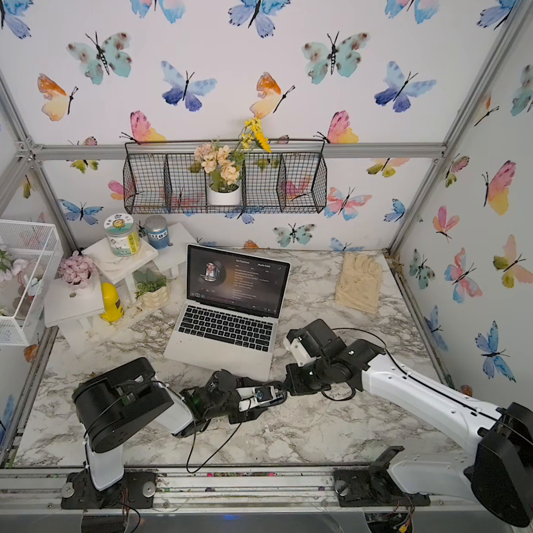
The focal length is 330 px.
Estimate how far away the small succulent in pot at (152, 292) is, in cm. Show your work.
Real size: about 10.7 cm
Edge pixels: (134, 292), (169, 292)
Size in the image = 169 - 134 = 35 px
Distance from the camera = focal length * real size / size in the image = 330 * 10.7 / 35 = 100.9 cm
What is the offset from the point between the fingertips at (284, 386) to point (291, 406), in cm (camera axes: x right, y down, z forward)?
3.0, 6.9, 5.2
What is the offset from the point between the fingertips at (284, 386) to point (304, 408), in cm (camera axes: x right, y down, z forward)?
6.5, 7.4, 5.0
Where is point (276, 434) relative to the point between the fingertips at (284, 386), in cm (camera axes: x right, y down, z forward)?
-1.7, 12.1, 0.9
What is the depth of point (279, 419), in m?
0.857
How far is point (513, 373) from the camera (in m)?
0.768
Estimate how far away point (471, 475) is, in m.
0.444
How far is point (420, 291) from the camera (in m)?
1.125
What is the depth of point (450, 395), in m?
0.483
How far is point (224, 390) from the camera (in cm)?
70.7
